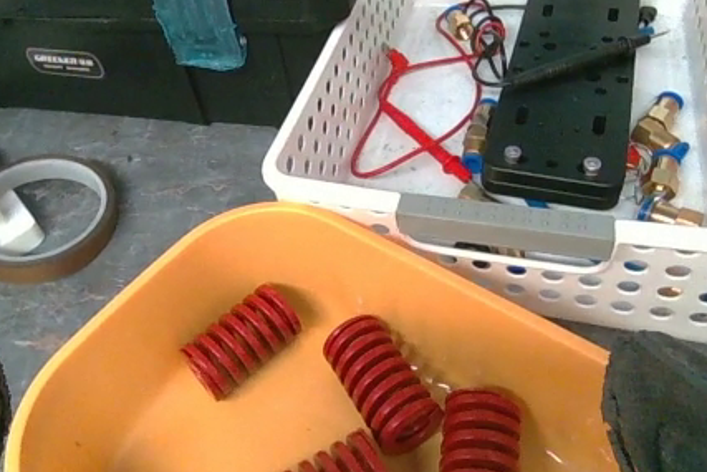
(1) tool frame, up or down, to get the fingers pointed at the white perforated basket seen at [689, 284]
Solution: down
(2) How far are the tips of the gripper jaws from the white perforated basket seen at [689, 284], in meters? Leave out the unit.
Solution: 0.217
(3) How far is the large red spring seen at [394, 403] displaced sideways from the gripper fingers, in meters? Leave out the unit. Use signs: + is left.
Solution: -0.041
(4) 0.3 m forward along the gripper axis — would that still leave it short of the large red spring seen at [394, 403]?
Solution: nope
